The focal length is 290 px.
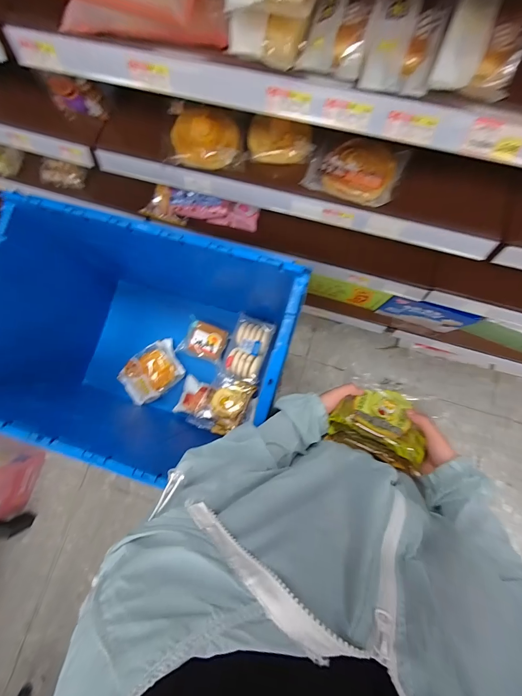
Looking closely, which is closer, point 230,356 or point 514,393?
point 230,356

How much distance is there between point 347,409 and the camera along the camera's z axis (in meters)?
0.466

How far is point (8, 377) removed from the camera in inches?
26.11

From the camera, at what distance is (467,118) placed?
36.8 centimetres

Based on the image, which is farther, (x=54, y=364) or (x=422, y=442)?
(x=54, y=364)

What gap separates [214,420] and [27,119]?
0.915 meters

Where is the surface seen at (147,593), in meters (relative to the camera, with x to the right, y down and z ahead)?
(-0.065, 0.141, 0.164)

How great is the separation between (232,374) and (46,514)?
1290 mm

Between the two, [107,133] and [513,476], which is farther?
[513,476]

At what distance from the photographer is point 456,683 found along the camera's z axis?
149 millimetres

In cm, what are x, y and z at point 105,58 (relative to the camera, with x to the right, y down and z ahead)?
(-24.1, -44.7, 44.0)

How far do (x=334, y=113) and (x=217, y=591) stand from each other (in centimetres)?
53.7

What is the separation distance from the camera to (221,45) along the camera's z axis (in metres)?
0.371

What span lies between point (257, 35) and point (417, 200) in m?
0.466

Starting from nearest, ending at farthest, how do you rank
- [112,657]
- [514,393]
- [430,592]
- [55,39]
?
[112,657]
[430,592]
[55,39]
[514,393]

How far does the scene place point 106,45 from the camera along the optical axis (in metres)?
0.426

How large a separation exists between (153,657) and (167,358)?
711 mm

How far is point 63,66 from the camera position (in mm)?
457

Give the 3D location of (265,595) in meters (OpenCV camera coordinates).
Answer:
(0.002, 0.144, 0.166)

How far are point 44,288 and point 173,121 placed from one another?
1.589ft

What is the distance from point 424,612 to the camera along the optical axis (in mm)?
184

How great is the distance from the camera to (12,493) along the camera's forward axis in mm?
1235

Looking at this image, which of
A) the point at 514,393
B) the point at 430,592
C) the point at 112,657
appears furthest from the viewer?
the point at 514,393
